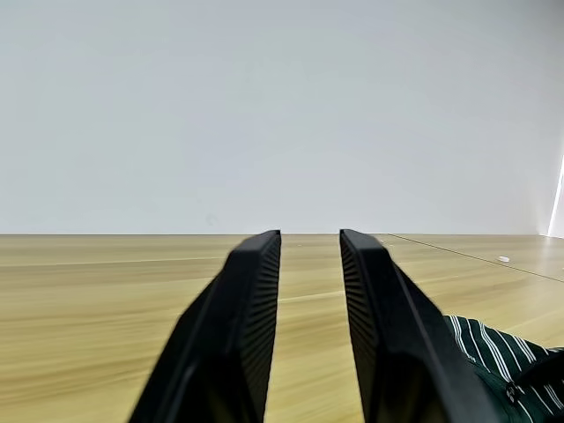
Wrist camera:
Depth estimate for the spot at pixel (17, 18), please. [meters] 0.421m.
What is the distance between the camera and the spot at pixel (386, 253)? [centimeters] Roughly 7.0cm from the viewpoint.
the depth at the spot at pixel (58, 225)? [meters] Somewhere near 0.515m.
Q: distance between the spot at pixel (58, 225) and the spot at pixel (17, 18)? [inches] I get 14.0in.
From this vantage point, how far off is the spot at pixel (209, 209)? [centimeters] The depth is 62.3cm.
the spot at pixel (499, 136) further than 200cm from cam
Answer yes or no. No
